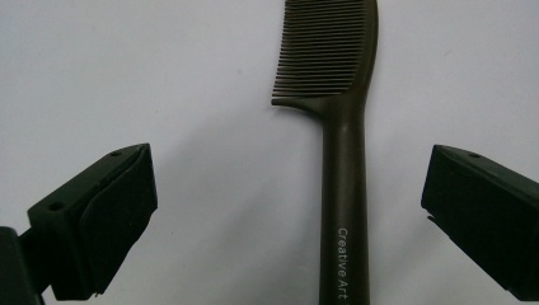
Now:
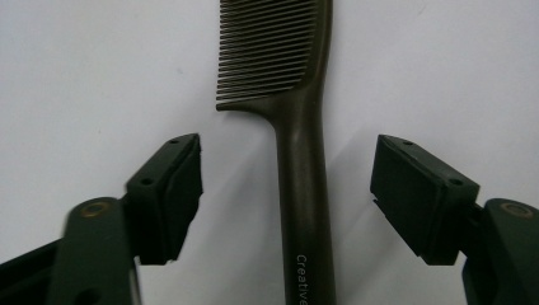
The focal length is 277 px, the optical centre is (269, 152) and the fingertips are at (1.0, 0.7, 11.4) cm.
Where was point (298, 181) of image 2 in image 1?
[342, 185]
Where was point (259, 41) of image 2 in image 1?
[316, 50]
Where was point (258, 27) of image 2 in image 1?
[315, 38]
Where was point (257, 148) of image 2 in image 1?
[303, 145]
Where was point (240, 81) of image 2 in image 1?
[296, 83]
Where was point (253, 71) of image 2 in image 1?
[308, 74]
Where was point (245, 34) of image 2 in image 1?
[304, 47]
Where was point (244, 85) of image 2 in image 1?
[298, 86]
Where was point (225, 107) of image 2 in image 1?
[279, 102]
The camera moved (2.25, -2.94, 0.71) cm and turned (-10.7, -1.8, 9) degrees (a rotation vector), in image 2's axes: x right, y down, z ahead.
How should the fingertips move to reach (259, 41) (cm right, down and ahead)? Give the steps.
Same point in image 1: (316, 50)
Lens distortion: small
Corrected for the turn = (316, 50) rotated by (10.7, 1.8, -9) degrees = (307, -22)
Disparity in y = -22 - 41 = -63 px
Pixels from centre = -22 - 152 = -174 px
Depth = (focal length * move down - pixels from centre * move ahead) / disparity = (277 * (-2.94) - (-174) * 0.71) / (-63) = (-814.38 - (-123.54)) / (-63) = -690.84 / (-63) = 11.0 cm
Right of the camera = (x - centre x) * depth / focal length = (259 - 269) * 11.0 / 277 = -0.4 cm
Down from the camera = (y - centre y) * depth / focal length = (41 - 152) * 11.0 / 277 = -4.4 cm
From the fingertips = (right, down, depth) - fingertips = (-0.4, -4.4, 11.0) - (1.0, 0.7, 11.4) = (-1.4, -5.1, -0.4) cm
Would closing now pinch that exact spot? no
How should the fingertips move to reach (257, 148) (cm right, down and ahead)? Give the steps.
Same point in image 1: (303, 145)
Lens distortion: small
Corrected for the turn = (303, 145) rotated by (10.7, 1.8, -9) degrees = (307, 86)
Disparity in y = 86 - 148 = -62 px
Pixels from centre = 86 - 152 = -66 px
Depth = (focal length * move down - pixels from centre * move ahead) / disparity = (277 * (-2.94) - (-66) * 0.71) / (-62) = (-814.38 - (-46.86)) / (-62) = -767.52 / (-62) = 12.4 cm
Right of the camera = (x - centre x) * depth / focal length = (257 - 269) * 12.4 / 277 = -0.5 cm
Down from the camera = (y - centre y) * depth / focal length = (148 - 152) * 12.4 / 277 = -0.2 cm
From the fingertips = (right, down, depth) - fingertips = (-0.5, -0.2, 12.4) - (1.0, 0.7, 11.4) = (-1.5, -0.9, 1.0) cm
Would closing now pinch that exact spot? maybe
